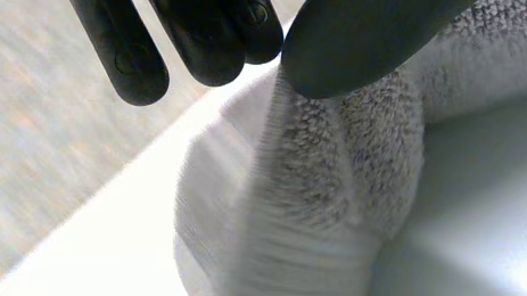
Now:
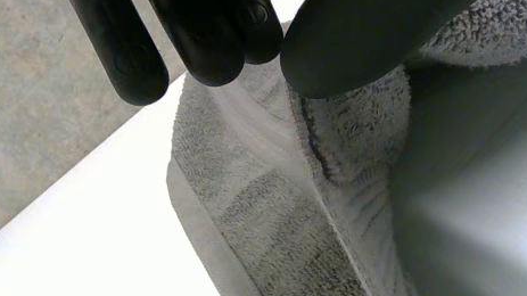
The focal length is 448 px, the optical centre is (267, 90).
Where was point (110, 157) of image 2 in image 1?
[110, 212]
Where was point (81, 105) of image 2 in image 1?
[79, 155]
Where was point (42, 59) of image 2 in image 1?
[40, 111]
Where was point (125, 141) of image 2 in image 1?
[125, 194]
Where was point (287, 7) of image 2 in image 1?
hidden
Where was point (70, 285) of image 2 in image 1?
out of view
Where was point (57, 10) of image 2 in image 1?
[55, 61]
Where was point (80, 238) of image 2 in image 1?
out of view
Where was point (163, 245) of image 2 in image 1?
out of view
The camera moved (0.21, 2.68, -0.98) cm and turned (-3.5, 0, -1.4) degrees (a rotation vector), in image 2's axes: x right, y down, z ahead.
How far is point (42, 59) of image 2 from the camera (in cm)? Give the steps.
Same point in image 1: (40, 111)
Lens distortion: small
With the camera's turn undone = (40, 111) rotated by (3.5, 0, 1.4) degrees = (40, 78)
Shift in y = 78 − 59 = 19 px
Pixels from centre = 78 − 90 = -12 px
Depth = (focal length × move down − pixels from centre × move ahead) / shift = (448 × 2.68 − (-12) × (-0.98)) / 19 = (1200.64 − 11.76) / 19 = 1188.88 / 19 = 62.6 cm
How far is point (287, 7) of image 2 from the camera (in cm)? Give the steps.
Same point in image 1: hidden, so can't triangulate
Depth ≈ 63.7 cm
